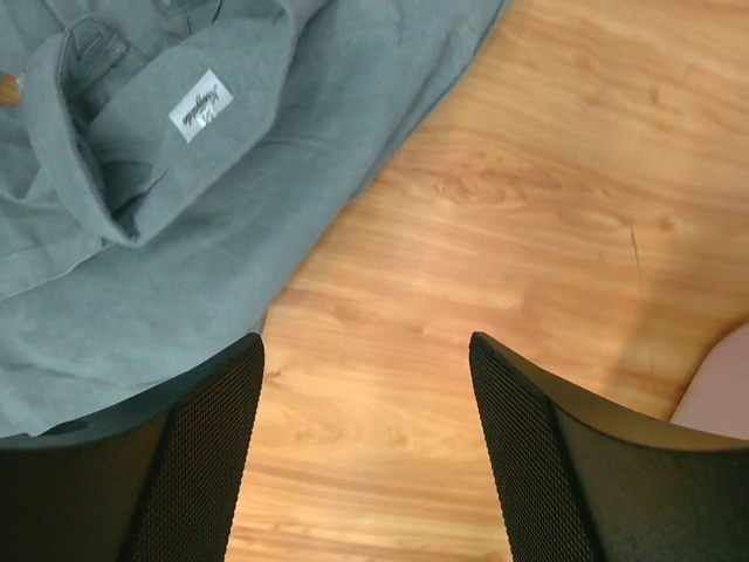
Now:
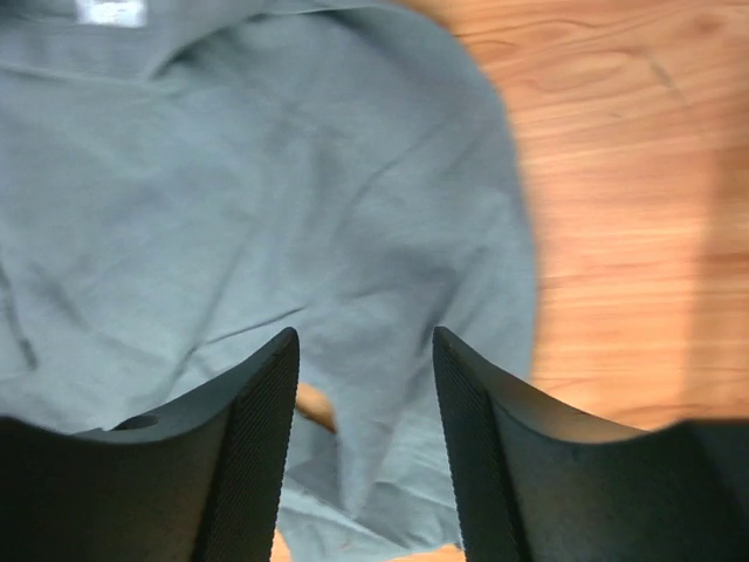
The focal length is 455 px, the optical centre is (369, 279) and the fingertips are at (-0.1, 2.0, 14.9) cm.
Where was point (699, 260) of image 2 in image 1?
[611, 370]
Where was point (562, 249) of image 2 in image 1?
[532, 337]
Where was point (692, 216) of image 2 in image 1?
[618, 340]
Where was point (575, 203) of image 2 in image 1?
[553, 306]
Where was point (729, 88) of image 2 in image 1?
[663, 266]
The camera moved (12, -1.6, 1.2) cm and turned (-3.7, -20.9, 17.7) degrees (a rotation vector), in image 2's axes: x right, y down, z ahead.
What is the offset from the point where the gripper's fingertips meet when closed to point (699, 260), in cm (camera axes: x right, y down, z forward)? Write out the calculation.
Same point in image 1: (611, 370)
Lens distortion: small
Without the rotation = (611, 370) rotated by (3.7, 20.9, -17.7) degrees = (905, 231)
Disparity in x = 905 − 699 = 206 px
Pixels from centre = 905 − 369 = 536 px
Depth = (focal length × move right − pixels from centre × move ahead) ÷ disparity = (455 × 12 − 536 × 1.2) ÷ 206 = (5460 − 643.2) ÷ 206 = 4816.8 ÷ 206 = 23.4 cm
Right of the camera ≈ 17.3 cm
Down from the camera ≈ -1.0 cm
Offset = (right, down, depth) − fingertips = (17.3, -1.0, 23.4) − (-0.1, 2.0, 14.9) = (17.4, -3.0, 8.5) cm
Would closing now pinch that exact spot? no
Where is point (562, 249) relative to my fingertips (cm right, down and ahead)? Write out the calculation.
Same point in image 1: (532, 337)
Lens distortion: small
Without the rotation = (532, 337) rotated by (3.7, 20.9, -17.7) degrees = (764, 223)
Disparity in x = 764 − 562 = 202 px
Pixels from centre = 764 − 369 = 395 px
Depth = (focal length × move right − pixels from centre × move ahead) ÷ disparity = (455 × 12 − 395 × 1.2) ÷ 202 = (5460 − 474) ÷ 202 = 4986 ÷ 202 = 24.7 cm
Right of the camera = (x − centre x) × depth ÷ focal length = (562 − 369) × 24.7 ÷ 455 = 10.5 cm
Down from the camera = (y − centre y) × depth ÷ focal length = (249 − 279) × 24.7 ÷ 455 = -1.6 cm
Offset = (right, down, depth) − fingertips = (10.5, -1.6, 24.7) − (-0.1, 2.0, 14.9) = (10.6, -3.6, 9.8) cm
Would closing now pinch that exact spot? no
